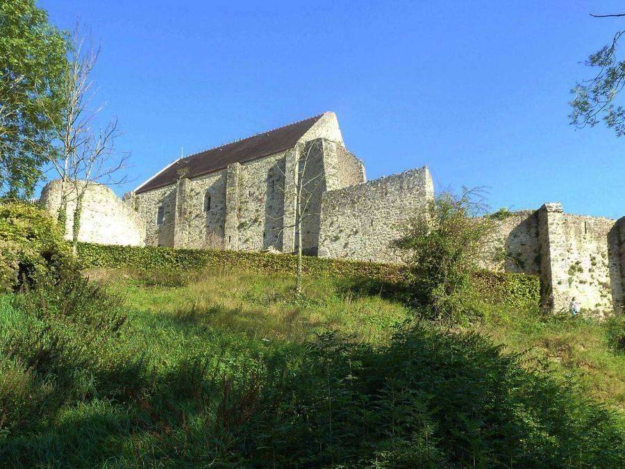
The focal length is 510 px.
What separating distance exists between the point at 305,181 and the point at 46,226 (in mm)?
15878

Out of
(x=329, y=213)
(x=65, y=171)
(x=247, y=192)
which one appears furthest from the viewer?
(x=247, y=192)

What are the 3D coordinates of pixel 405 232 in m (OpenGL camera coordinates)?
(2.82, 0.06, -15.25)

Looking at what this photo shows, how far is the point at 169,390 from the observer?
526 cm

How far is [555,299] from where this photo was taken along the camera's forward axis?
1606 centimetres

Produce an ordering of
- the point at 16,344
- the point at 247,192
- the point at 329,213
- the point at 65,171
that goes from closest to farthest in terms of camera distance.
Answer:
1. the point at 16,344
2. the point at 65,171
3. the point at 329,213
4. the point at 247,192

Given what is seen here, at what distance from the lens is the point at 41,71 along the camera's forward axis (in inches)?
673

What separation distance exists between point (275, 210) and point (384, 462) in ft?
74.7

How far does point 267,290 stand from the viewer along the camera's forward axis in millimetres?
12741

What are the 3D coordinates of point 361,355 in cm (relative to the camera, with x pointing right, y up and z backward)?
(49, -120, -502)

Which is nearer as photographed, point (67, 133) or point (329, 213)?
point (67, 133)

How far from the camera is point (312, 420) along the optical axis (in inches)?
157

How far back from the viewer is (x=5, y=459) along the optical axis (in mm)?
3986

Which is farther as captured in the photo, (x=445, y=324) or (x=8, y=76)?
(x=8, y=76)

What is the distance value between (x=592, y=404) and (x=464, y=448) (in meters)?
3.12

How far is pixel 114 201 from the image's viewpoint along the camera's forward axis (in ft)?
82.8

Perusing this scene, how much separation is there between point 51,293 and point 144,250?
8.82m

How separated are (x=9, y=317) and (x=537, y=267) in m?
16.0

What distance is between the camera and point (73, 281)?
26.2 ft

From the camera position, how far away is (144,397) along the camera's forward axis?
5.00 metres

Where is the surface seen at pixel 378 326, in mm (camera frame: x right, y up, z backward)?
(1313, -1826, -10023)

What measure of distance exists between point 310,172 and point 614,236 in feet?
44.5

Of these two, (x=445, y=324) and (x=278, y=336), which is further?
(x=445, y=324)
